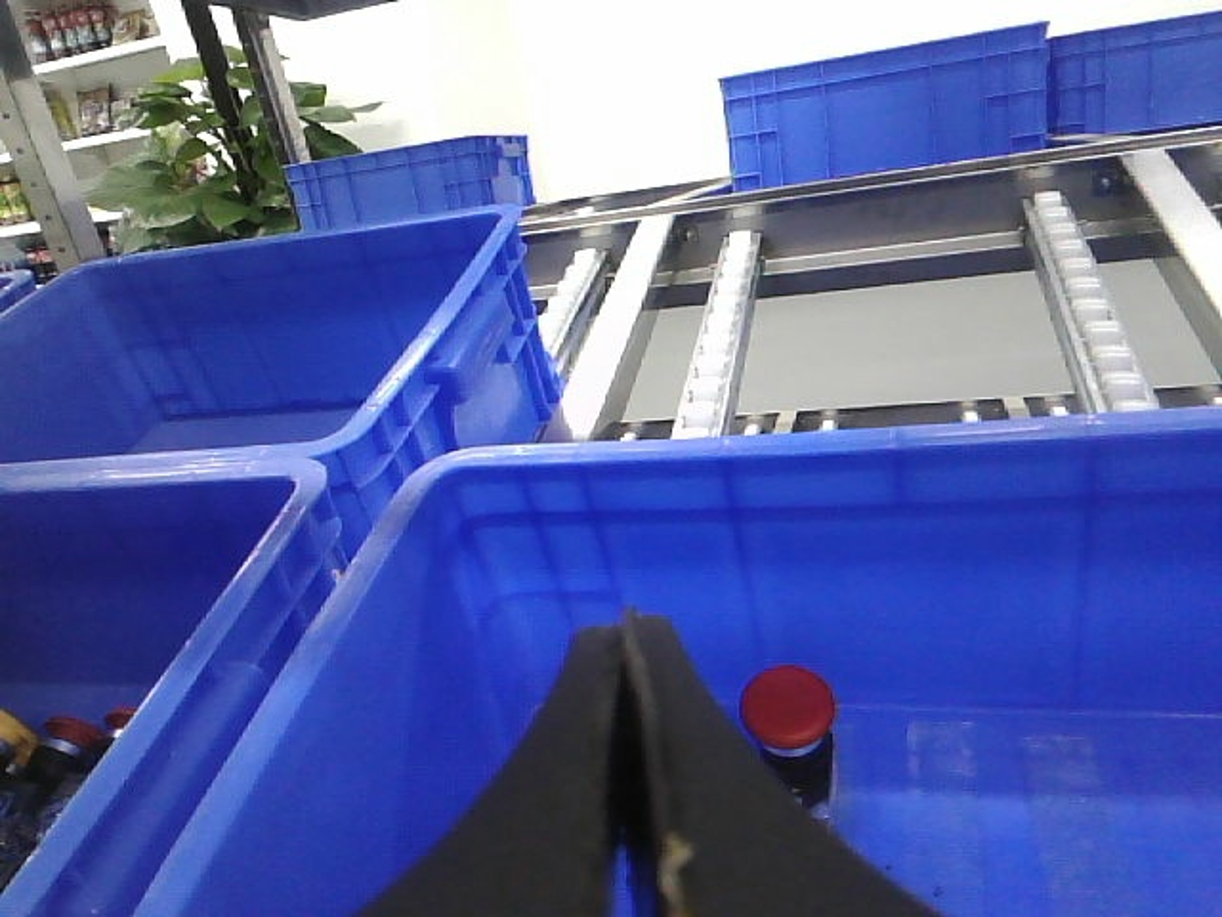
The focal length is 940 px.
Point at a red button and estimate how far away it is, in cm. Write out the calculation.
Position in the image: (787, 707)
Opposite edges: (741, 706), (835, 706)
Size in the image = 835 - 741 = 94 px
Real size ≈ 3.7 cm
Depth = focal length × real size / size in the image = 940 × 3.7 / 94 = 37.0 cm
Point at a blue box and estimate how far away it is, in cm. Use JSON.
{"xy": [965, 96], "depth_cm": 128.5}
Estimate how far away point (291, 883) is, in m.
0.314
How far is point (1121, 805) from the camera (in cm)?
40.1
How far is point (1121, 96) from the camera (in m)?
1.541
